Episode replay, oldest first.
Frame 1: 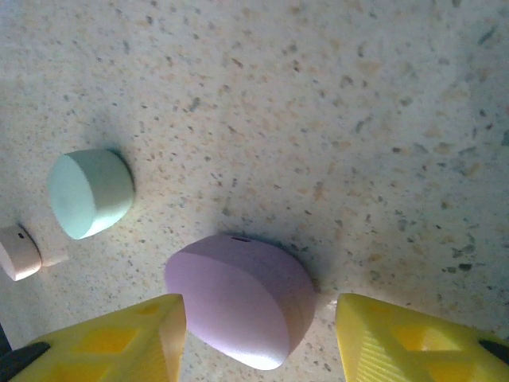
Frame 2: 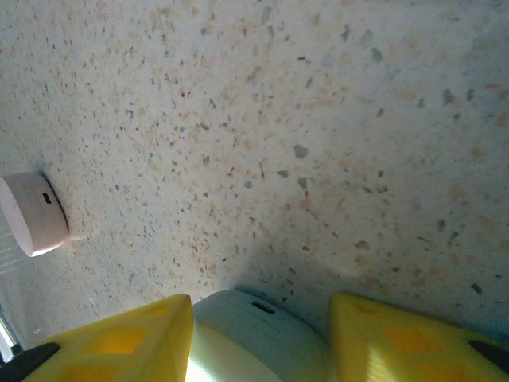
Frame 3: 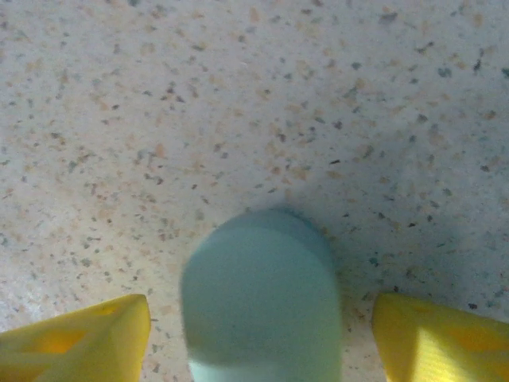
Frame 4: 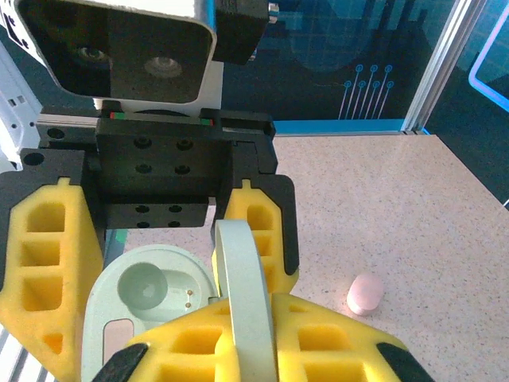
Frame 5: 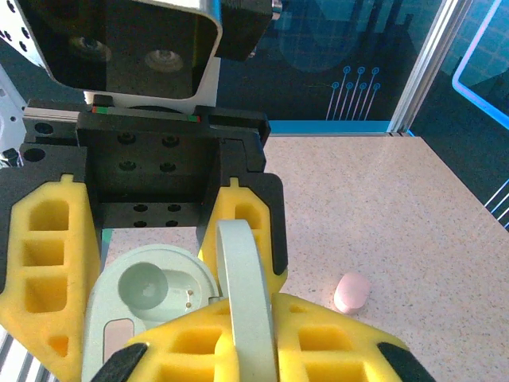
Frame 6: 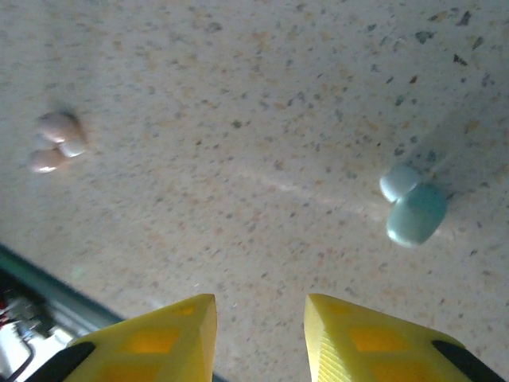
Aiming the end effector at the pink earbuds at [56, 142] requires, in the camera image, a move up.
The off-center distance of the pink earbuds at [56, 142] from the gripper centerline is 11.6 cm left.
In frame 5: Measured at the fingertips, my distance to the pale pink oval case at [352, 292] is 37.1 cm.
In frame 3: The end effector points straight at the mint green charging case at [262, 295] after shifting 0.0 cm right and 1.5 cm up.
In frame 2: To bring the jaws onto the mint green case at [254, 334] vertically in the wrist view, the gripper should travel 0.6 cm down.
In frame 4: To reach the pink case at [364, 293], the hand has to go right.
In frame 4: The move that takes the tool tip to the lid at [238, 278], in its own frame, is 0.5 cm left, 2.4 cm up and 1.4 cm back.
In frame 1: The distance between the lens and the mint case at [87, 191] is 14.5 cm.
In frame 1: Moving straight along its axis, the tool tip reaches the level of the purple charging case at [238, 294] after 0.7 cm.
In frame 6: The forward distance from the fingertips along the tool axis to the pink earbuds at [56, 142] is 10.3 cm.
